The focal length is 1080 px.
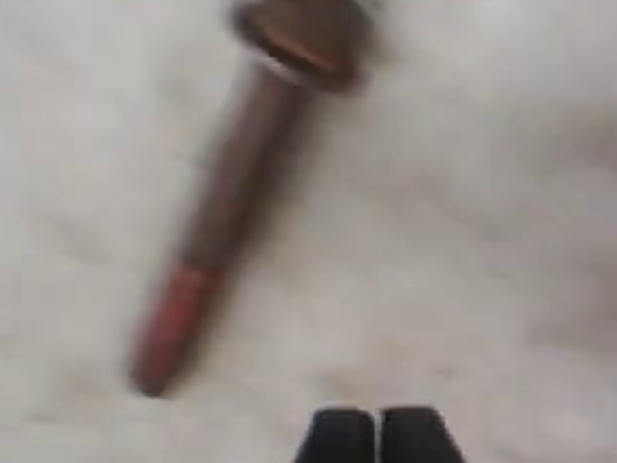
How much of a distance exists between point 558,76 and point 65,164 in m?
0.077

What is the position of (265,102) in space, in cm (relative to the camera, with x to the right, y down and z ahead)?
(-0.6, -1.9, 15.7)

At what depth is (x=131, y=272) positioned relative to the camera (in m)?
0.174

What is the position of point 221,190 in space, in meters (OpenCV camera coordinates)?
(-0.013, -0.006, 0.165)

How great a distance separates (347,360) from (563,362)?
33mm

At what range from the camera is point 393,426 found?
11.0 cm

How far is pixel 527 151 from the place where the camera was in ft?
0.493

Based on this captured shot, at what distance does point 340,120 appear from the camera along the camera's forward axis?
0.156m

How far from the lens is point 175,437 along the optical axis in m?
0.184

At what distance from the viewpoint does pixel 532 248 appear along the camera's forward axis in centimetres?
15.5

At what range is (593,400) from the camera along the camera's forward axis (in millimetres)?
162

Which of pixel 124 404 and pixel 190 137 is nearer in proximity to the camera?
pixel 190 137

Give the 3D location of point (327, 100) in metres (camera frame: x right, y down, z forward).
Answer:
(0.003, -0.019, 0.155)

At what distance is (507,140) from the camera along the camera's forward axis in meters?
0.150

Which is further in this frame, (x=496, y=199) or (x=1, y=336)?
(x=1, y=336)

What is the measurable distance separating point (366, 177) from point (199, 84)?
0.092ft

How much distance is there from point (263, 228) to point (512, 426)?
0.161 feet

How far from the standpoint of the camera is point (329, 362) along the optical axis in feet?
0.562

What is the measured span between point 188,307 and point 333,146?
3.7cm

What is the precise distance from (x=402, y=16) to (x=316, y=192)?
1.18 inches

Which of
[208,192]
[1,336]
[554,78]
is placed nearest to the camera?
[554,78]

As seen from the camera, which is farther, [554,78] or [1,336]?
[1,336]

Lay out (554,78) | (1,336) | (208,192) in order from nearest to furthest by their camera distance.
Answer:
(554,78) → (208,192) → (1,336)
